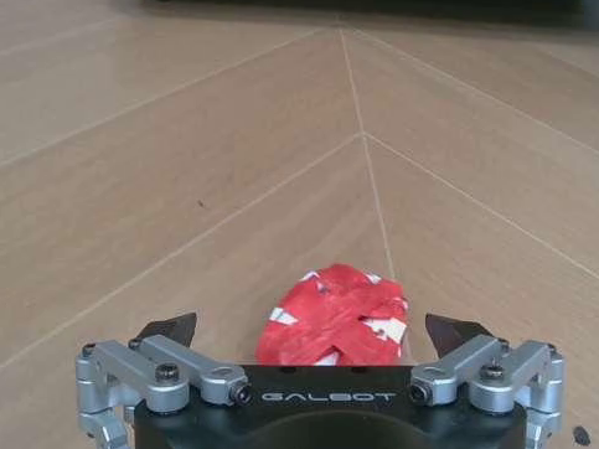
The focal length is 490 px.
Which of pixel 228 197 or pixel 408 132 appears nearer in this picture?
pixel 228 197

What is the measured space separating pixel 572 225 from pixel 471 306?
121 mm

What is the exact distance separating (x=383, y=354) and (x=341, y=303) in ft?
0.098

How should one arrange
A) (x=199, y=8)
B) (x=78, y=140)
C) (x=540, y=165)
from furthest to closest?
(x=199, y=8) > (x=540, y=165) > (x=78, y=140)

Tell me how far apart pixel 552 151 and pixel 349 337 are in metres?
0.293

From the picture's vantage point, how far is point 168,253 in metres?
0.297

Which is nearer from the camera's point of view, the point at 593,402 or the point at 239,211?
the point at 593,402

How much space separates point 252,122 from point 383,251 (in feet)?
0.511

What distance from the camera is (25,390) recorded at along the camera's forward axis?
233mm

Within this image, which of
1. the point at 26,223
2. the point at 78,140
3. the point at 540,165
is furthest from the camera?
the point at 540,165

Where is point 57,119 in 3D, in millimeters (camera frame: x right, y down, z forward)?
(-187, -81, 367)

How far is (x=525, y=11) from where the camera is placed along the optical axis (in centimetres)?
60.4

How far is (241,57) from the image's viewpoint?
45.6cm

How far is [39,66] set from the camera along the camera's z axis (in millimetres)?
410

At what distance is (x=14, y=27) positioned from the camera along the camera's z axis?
0.448 m

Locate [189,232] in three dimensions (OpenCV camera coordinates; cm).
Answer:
(-7.1, 0.5, 30.9)

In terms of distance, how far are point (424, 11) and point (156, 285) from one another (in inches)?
18.52

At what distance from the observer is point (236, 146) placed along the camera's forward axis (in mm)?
370

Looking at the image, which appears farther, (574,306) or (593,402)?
(574,306)

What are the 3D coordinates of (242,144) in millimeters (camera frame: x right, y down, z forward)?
(-44, -62, 373)

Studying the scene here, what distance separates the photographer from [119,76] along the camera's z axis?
414mm

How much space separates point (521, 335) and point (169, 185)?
244mm

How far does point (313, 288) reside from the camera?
0.238 meters
